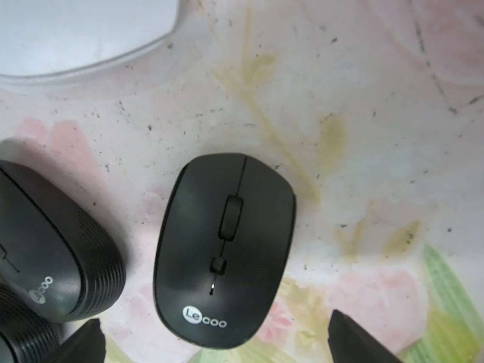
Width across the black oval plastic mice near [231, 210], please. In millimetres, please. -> 57 millimetres
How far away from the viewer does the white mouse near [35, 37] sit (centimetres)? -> 8.0 centimetres
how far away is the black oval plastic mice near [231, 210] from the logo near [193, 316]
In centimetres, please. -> 5.3 centimetres
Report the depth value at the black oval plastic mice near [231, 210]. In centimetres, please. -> 10.1 centimetres
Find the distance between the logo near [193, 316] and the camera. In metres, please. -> 0.114 metres
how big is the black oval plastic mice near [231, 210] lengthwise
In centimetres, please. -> 9.0 centimetres
